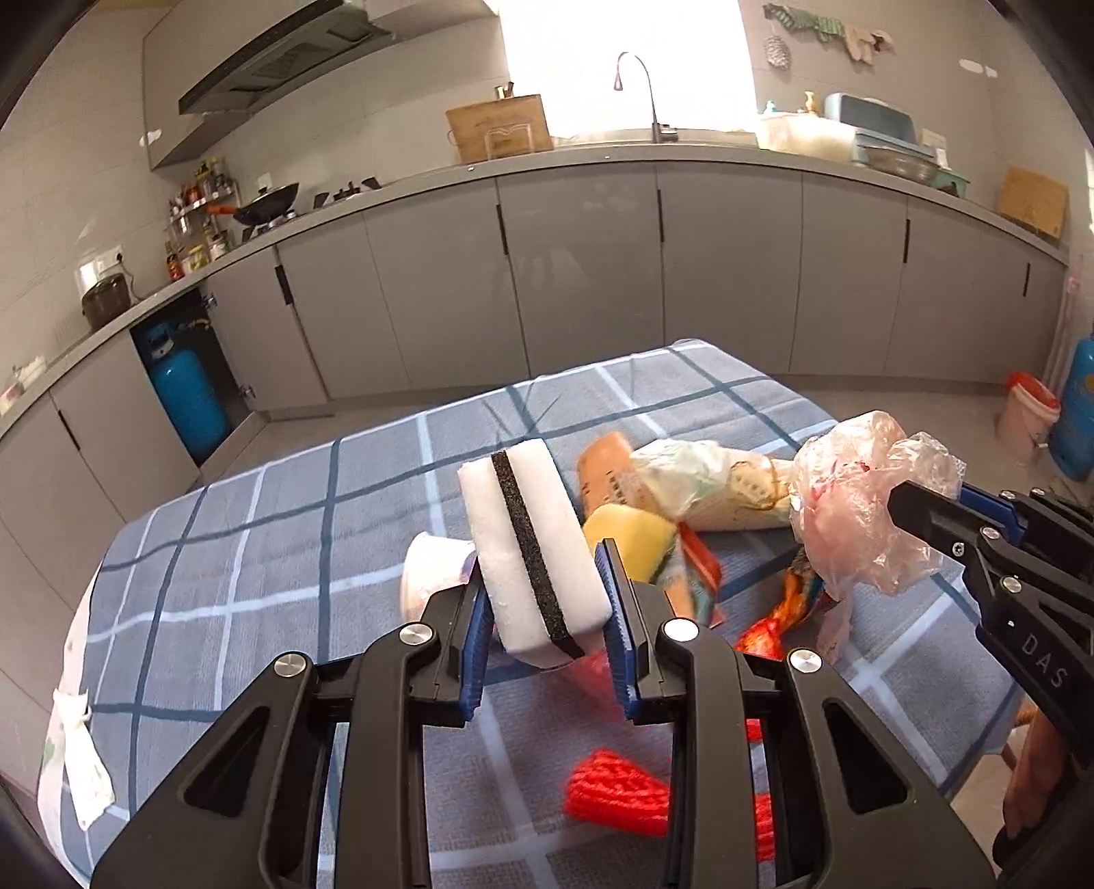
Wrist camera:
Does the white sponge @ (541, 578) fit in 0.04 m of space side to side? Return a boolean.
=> true
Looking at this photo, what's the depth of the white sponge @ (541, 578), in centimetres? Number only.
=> 9.6
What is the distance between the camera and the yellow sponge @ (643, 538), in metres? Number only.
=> 0.217
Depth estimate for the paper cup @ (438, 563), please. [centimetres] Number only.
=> 21.4
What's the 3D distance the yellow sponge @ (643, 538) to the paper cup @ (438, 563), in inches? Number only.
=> 4.3
